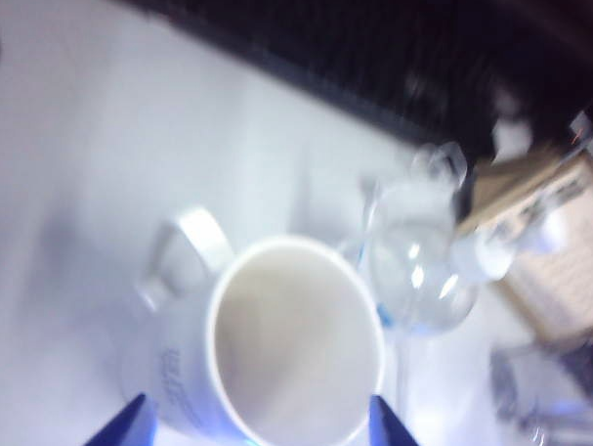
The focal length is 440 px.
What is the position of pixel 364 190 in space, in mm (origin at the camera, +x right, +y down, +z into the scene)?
(64, -31, 415)

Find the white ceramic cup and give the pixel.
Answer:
(275, 355)

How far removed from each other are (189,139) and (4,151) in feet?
0.372

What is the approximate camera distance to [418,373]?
0.372 m

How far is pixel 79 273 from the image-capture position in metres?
0.248

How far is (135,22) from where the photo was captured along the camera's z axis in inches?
13.01

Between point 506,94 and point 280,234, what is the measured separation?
51.2cm

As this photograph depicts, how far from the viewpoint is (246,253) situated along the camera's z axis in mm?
172

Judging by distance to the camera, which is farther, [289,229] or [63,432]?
[289,229]

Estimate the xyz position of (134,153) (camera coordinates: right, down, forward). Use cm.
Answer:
(-10.6, -4.6, 29.3)

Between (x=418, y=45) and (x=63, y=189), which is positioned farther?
(x=418, y=45)

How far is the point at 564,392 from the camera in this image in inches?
19.56

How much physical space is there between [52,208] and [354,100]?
27.1cm

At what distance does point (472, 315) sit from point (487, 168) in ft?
0.510

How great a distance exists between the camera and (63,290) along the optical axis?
9.45 inches

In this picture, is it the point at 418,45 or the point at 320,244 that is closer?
the point at 320,244

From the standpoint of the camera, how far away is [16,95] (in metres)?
0.262

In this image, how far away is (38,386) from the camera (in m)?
0.219
